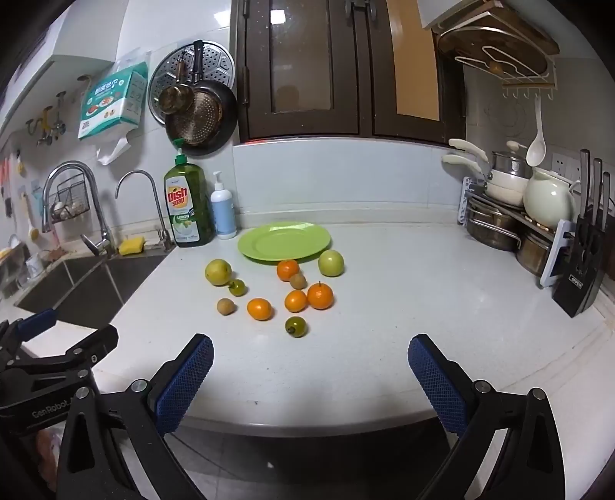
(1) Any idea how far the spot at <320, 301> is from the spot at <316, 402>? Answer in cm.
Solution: 15.6 cm or so.
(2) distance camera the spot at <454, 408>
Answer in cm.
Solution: About 6.2 cm from the camera.
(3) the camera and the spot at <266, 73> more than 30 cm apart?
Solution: yes
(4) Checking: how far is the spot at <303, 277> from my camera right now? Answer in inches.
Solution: Somewhere near 16.0 in.
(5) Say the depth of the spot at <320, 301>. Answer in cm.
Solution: The camera is 34.9 cm from the spot at <320, 301>.
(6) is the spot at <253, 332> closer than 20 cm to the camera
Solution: no
